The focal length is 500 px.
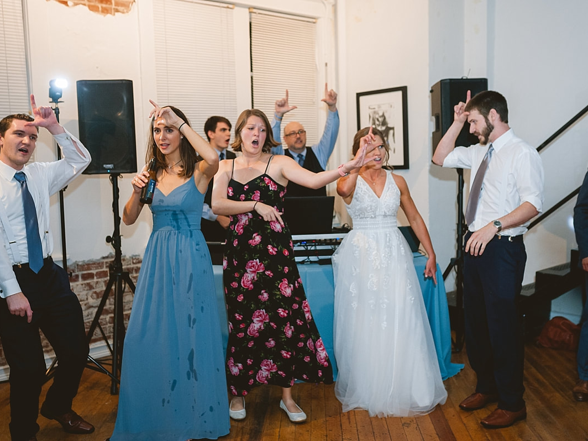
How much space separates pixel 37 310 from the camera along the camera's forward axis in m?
2.54

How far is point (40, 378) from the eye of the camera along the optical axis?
2.55m

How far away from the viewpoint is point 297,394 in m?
3.29

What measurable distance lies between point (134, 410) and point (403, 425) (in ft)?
4.81

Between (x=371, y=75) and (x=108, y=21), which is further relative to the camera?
(x=371, y=75)

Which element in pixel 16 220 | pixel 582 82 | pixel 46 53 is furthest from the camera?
pixel 582 82

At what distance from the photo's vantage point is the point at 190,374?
2.55 metres

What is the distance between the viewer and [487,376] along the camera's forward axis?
299 cm

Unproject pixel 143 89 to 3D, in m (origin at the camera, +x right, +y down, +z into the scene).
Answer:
(-1.27, -1.11, 4.22)

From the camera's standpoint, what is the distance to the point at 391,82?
192 inches

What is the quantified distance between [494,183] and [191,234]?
1.65m

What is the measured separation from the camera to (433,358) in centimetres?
308

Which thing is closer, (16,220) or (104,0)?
(16,220)

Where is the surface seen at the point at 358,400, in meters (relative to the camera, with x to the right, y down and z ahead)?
(0.38, 1.07, 2.98)

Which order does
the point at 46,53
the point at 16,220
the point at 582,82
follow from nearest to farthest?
the point at 16,220 < the point at 46,53 < the point at 582,82

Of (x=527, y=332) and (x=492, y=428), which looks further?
(x=527, y=332)

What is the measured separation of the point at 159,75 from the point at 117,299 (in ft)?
6.69

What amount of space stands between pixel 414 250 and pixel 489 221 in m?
0.93

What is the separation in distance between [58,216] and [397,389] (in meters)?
2.78

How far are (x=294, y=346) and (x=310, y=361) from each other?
14 cm

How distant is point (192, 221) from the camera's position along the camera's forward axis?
2.67 meters

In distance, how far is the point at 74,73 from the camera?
12.7 feet

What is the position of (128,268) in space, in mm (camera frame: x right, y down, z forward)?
(-1409, 412, 4251)
